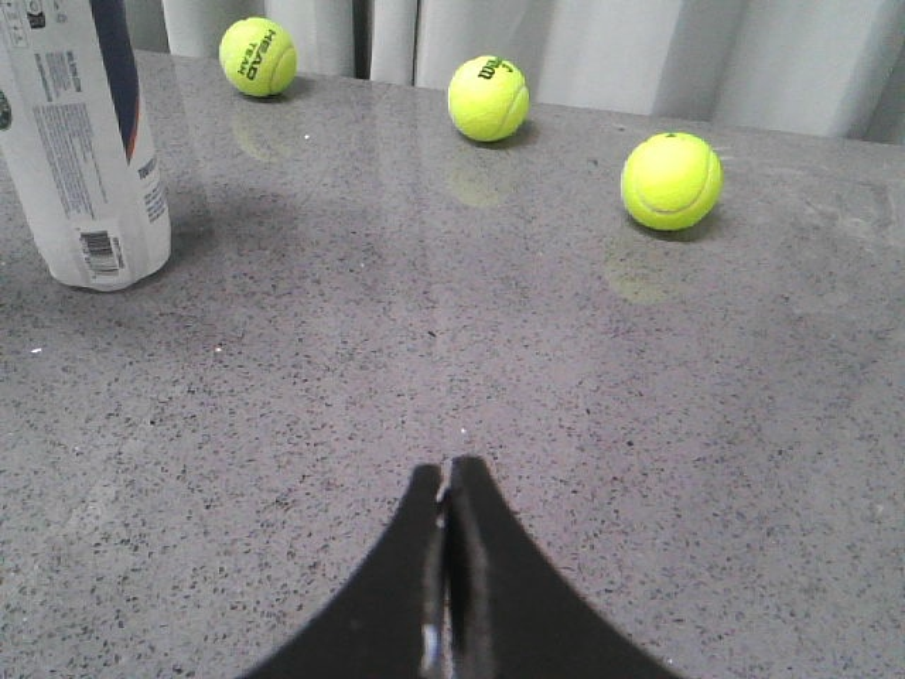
Would a 3.1 centimeters slot accommodate the tennis ball at pixel (670, 173) widthwise?
A. No
B. Yes
A
